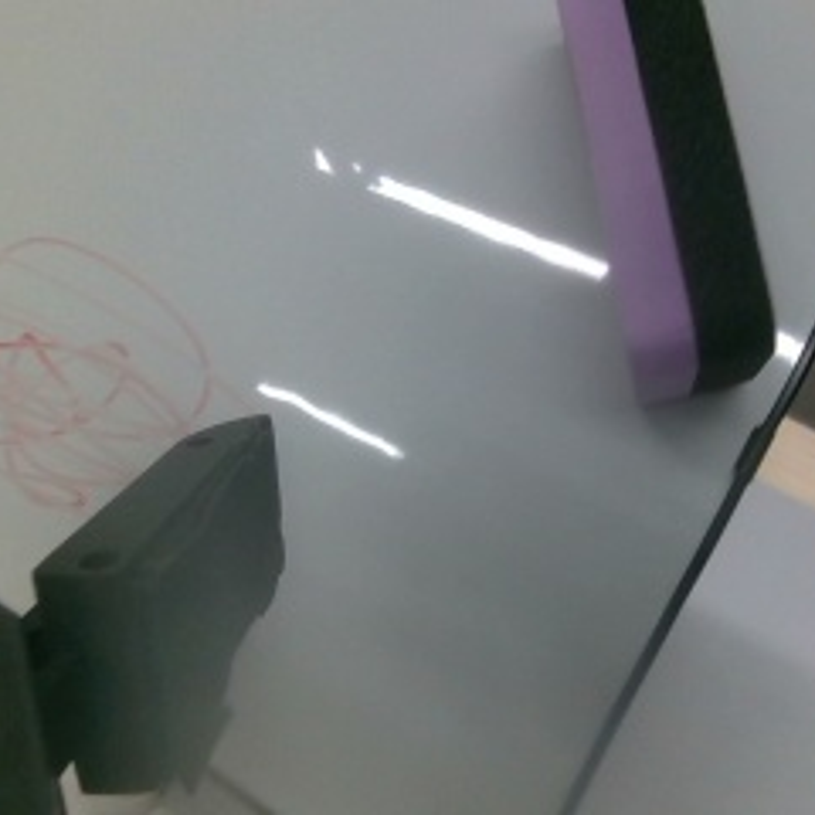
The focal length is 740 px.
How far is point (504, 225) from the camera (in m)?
0.197
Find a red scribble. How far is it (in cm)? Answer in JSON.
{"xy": [56, 378], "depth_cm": 22.4}
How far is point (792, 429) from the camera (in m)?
0.461
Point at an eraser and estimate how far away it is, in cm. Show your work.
Location: (687, 266)
Opposite edges: (603, 202), (743, 173)
Size in the image = √((743 − 603)² + (202 − 173)²) = 143 px
True size ≈ 2.8 cm
Depth = focal length × true size ÷ size in the image = 740 × 2.8 ÷ 143 = 14.5 cm
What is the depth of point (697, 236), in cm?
14.5
